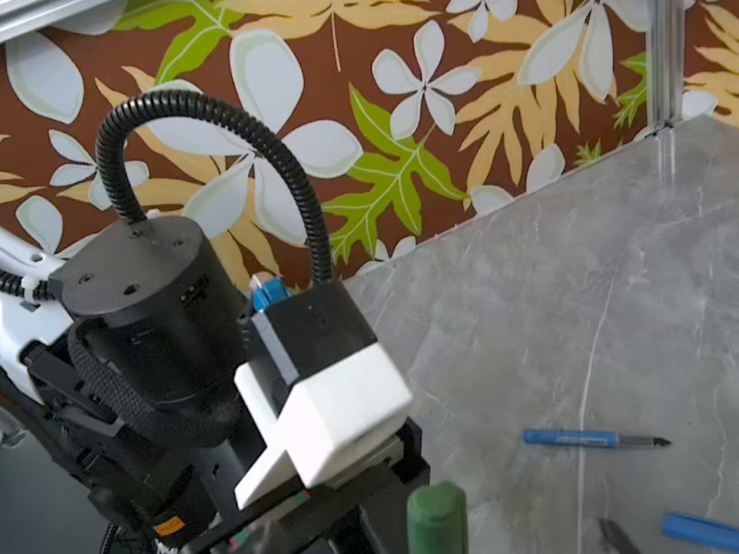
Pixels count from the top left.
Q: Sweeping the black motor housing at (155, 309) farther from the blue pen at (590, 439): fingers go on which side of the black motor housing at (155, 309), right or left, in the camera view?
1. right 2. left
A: 1. right
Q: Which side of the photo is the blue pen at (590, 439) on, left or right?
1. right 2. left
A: 1. right
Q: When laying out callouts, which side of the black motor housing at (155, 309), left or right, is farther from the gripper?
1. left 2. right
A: 1. left
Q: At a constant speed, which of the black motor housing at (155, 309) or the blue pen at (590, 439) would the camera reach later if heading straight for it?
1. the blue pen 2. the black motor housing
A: 1. the blue pen
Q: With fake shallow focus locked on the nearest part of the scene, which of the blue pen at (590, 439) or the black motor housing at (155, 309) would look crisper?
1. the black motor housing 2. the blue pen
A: 1. the black motor housing
